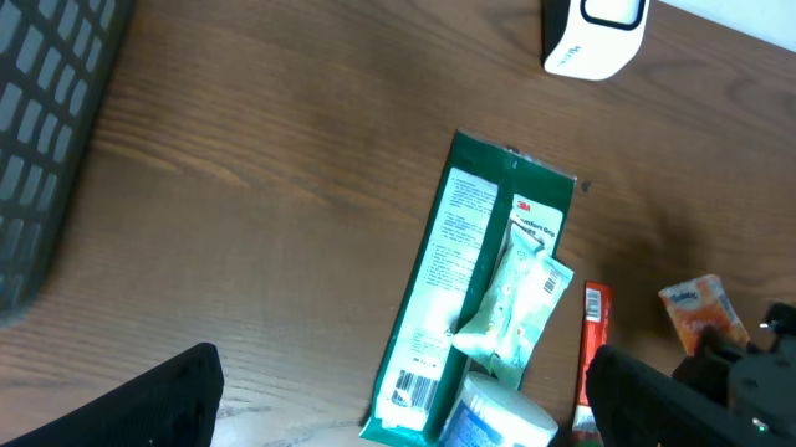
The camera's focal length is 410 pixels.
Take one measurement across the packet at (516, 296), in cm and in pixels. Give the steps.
Actual size ≈ 12.8 cm
Edge pixels: (483, 365), (541, 245)
Size in pixels = √((541 - 483)² + (365 - 245)²) = 133 px
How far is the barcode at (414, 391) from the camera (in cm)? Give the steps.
Actual size ≈ 3.5 cm
Edge pixels: (396, 385), (433, 398)
Size in pixels = √((433 - 396)² + (398 - 385)²) = 39 px
Distance = focal length × actual size / size in pixels = 410 × 3.5 / 39 = 36.8 cm
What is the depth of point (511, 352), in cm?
36.4
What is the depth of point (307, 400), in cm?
35.0
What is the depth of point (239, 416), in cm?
33.7
